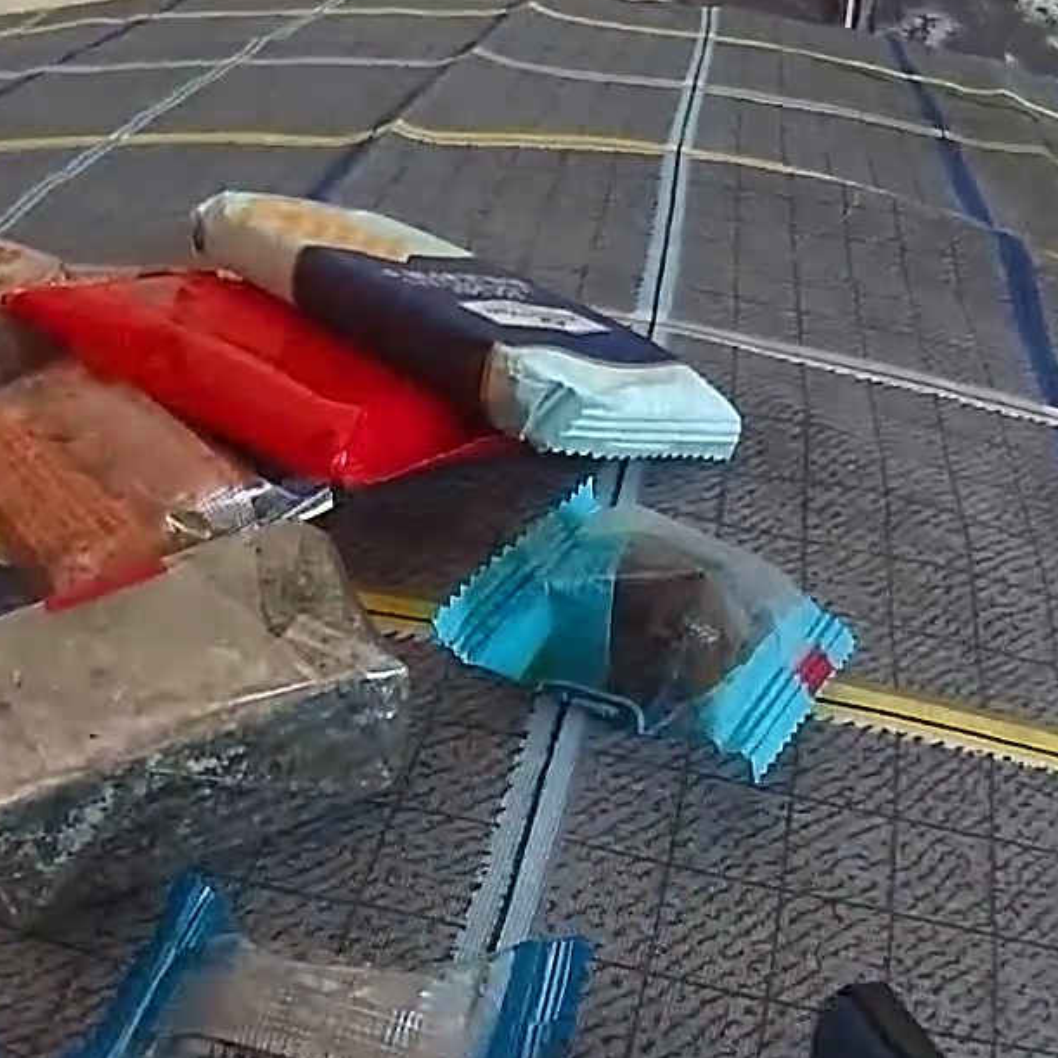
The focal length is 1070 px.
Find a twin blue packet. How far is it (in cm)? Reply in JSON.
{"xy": [631, 613], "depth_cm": 14.4}
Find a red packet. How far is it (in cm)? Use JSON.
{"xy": [206, 347], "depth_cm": 18.3}
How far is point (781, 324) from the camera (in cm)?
24.0
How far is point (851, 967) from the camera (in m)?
0.130
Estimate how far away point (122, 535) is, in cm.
16.5
